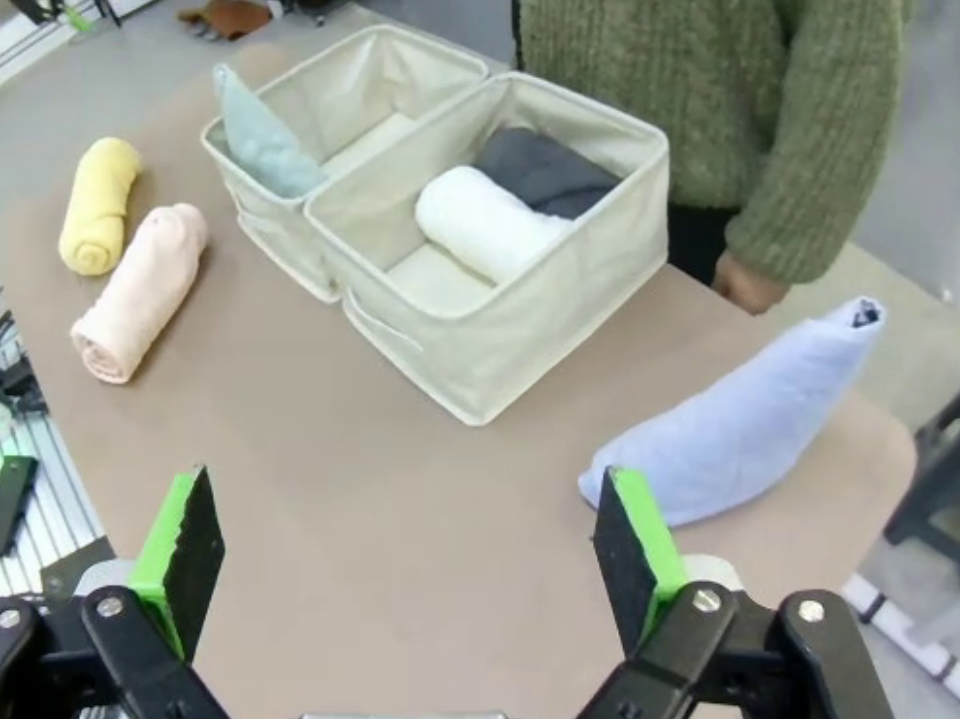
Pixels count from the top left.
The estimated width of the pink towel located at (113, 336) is 0.079 meters.
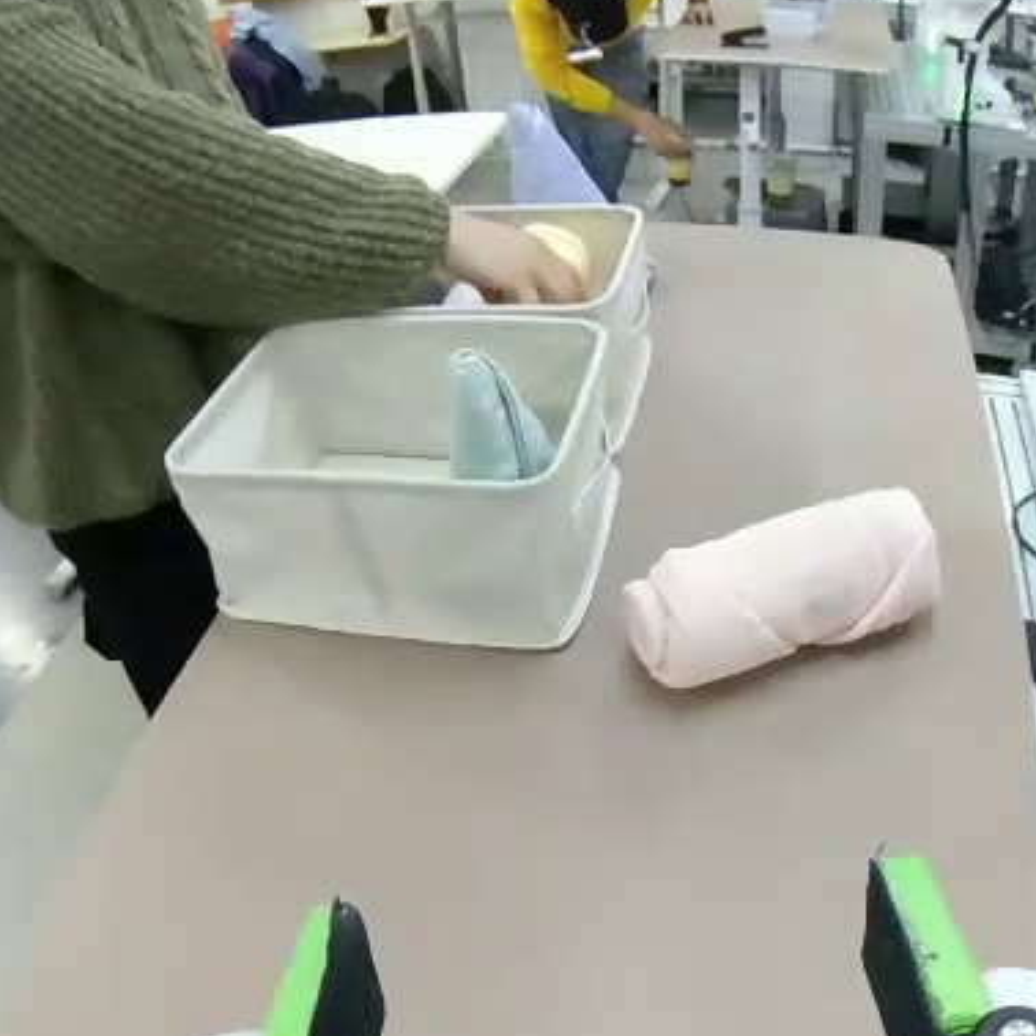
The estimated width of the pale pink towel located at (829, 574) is 0.085 meters.
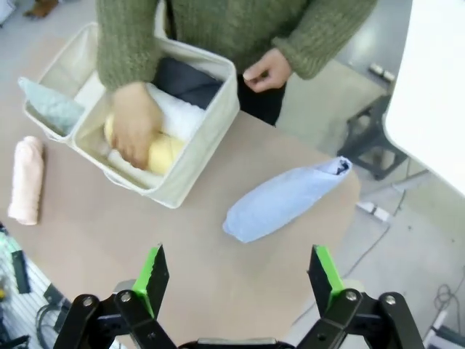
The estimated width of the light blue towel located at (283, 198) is 0.079 meters.
